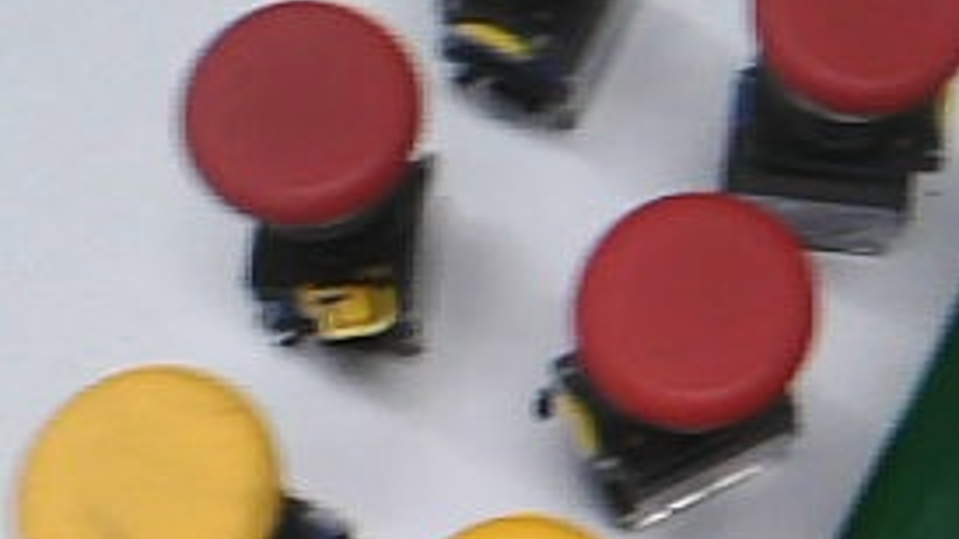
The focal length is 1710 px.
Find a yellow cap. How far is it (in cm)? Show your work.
Position in the image: (152, 481)
Edges: (19, 497), (281, 497)
Apparent span = 281 - 19 = 262 px
Real span ≈ 3.7 cm
Depth = focal length * real span / apparent span = 1710 * 3.7 / 262 = 24.1 cm
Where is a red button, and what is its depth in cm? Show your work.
Position in the image: (694, 299)
Edges: (575, 311), (813, 311)
Apparent span = 813 - 575 = 238 px
Real span ≈ 3.6 cm
Depth = focal length * real span / apparent span = 1710 * 3.6 / 238 = 25.9 cm
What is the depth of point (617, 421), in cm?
29.2
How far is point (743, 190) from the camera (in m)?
0.323
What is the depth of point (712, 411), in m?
0.258
